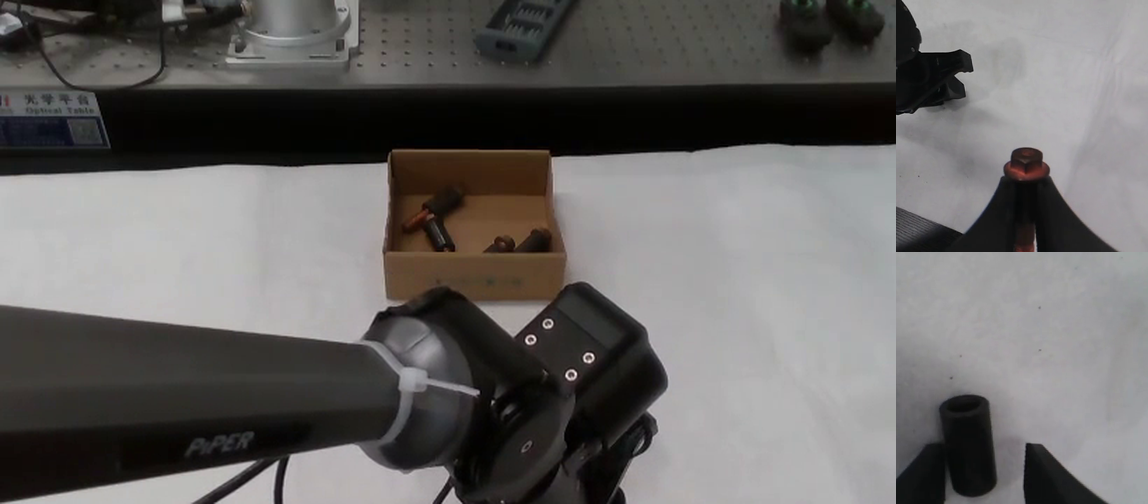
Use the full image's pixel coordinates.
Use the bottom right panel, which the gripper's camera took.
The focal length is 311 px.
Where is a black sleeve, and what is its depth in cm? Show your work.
Location: (968, 445)
Opposite edges: (962, 395), (976, 495)
Size in the image = sqrt((976 - 962)^2 + (495 - 395)^2) = 101 px
True size: about 3.8 cm
Distance = focal length * true size / size in the image = 311 * 3.8 / 101 = 11.7 cm
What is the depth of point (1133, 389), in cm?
15.1
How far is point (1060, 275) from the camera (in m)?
0.119
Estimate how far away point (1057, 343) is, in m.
0.128
